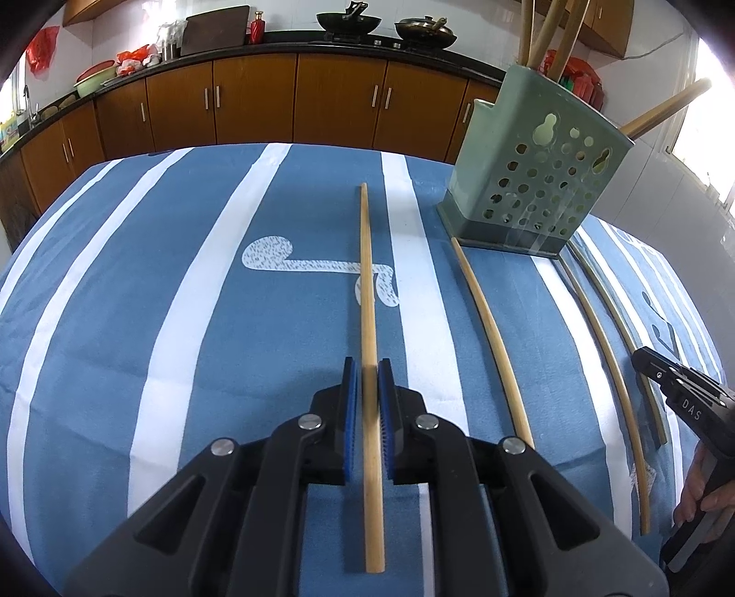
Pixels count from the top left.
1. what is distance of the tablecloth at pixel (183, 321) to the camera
0.13 metres
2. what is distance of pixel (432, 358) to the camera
0.14 metres
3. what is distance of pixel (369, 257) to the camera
0.18 metres
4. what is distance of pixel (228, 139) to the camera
1.07 metres
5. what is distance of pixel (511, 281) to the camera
0.19 metres
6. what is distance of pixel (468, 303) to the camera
0.17 metres
